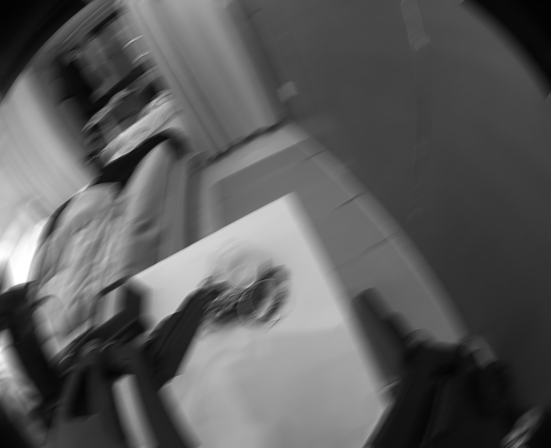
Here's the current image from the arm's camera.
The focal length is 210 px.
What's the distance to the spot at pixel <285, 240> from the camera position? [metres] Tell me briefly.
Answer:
Roughly 0.299 m.
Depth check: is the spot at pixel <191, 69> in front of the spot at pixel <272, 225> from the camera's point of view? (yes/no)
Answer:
no
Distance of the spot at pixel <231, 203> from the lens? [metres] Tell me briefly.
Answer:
Roughly 1.176 m.
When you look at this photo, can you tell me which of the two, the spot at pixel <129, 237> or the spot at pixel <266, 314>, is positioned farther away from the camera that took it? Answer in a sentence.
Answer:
The spot at pixel <129, 237> sits farther back.
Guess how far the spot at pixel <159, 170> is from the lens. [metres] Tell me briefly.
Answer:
Close to 0.911 m.
